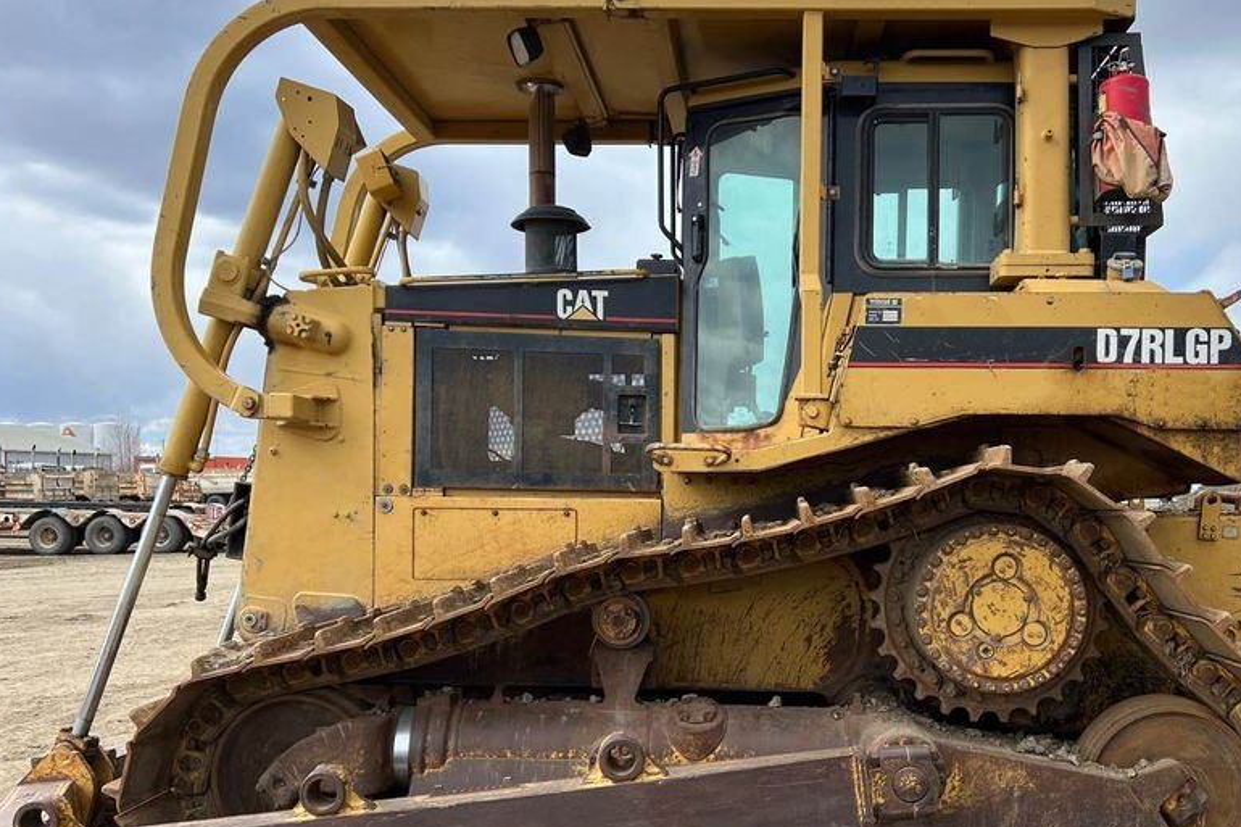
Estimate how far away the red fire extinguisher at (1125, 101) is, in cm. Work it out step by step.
Edges: (1098, 98), (1150, 98)
Real size ≈ 18.9 cm
Apparent size = 1150 - 1098 = 52 px
Focal length ≈ 980 px
Depth = focal length * real size / apparent size = 980 * 18.9 / 52 = 356.2 cm
